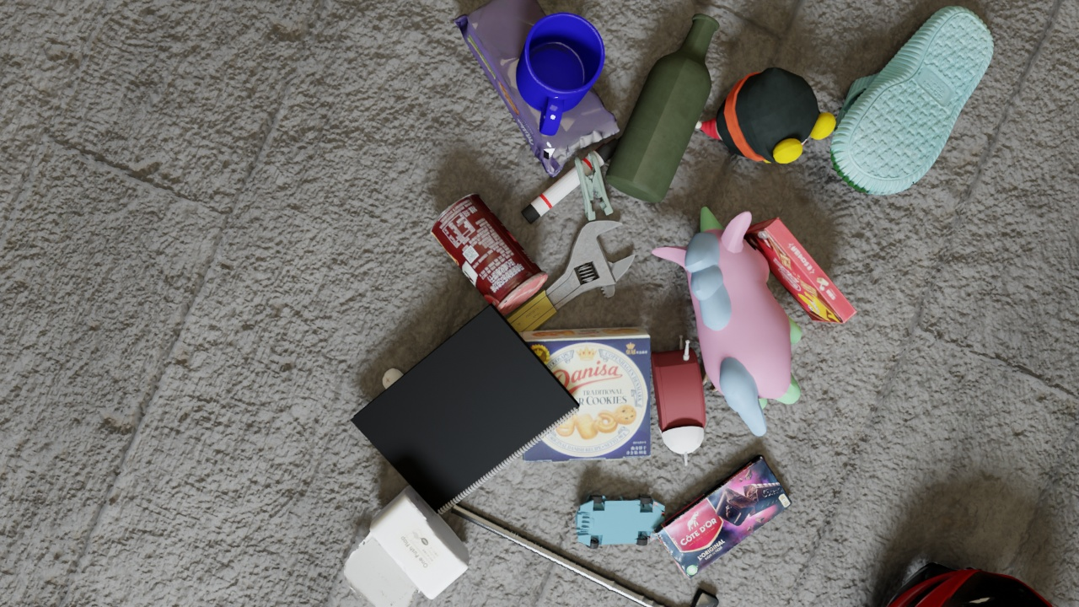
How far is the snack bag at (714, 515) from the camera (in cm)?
89.1
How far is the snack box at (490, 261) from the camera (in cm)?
84.5
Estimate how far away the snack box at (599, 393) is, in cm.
86.6
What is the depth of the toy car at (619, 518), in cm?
88.8
